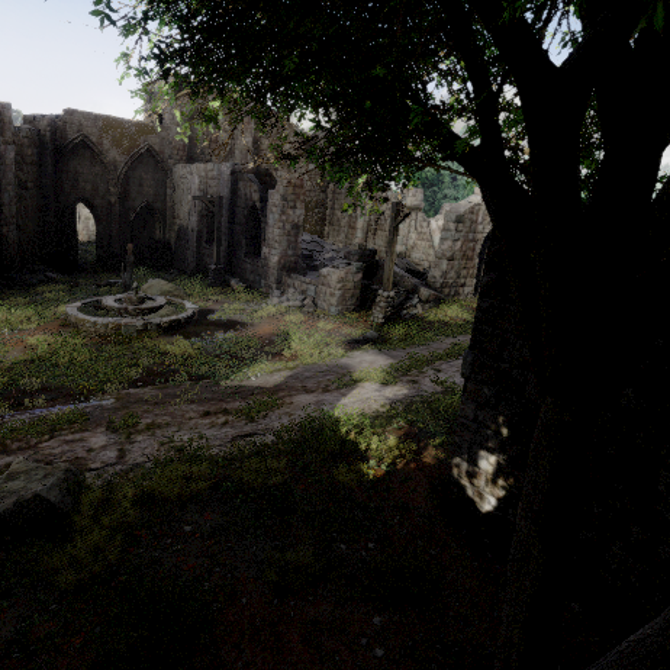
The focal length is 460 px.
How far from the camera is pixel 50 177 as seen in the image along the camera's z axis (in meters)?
27.3

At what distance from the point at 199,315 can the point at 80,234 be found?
134 ft

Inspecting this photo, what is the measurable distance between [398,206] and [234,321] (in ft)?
24.8

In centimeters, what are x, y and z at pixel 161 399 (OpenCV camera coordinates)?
(-390, 142, 1085)

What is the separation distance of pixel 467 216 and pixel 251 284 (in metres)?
11.9

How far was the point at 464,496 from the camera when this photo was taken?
305 inches

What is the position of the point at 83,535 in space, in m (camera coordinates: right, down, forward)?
(-3.37, 2.67, 6.68)

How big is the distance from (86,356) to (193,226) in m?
18.7

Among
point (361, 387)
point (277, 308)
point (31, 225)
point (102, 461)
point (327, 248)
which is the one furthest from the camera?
point (327, 248)

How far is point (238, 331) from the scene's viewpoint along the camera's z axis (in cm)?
1624

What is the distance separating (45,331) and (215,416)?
334 inches

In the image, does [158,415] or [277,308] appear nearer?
[158,415]

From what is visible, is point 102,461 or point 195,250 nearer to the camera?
point 102,461

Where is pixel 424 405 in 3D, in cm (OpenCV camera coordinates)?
(219, 168, 1146)

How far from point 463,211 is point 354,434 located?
16.7 metres

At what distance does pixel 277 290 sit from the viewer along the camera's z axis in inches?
839

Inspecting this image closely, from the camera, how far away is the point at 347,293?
19.1 meters

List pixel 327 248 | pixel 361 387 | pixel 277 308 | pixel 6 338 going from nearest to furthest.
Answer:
1. pixel 361 387
2. pixel 6 338
3. pixel 277 308
4. pixel 327 248

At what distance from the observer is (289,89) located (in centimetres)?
317

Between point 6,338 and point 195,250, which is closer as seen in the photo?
point 6,338

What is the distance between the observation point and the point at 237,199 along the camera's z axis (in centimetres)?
2534

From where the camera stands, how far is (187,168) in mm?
30224

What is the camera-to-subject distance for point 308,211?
133 ft
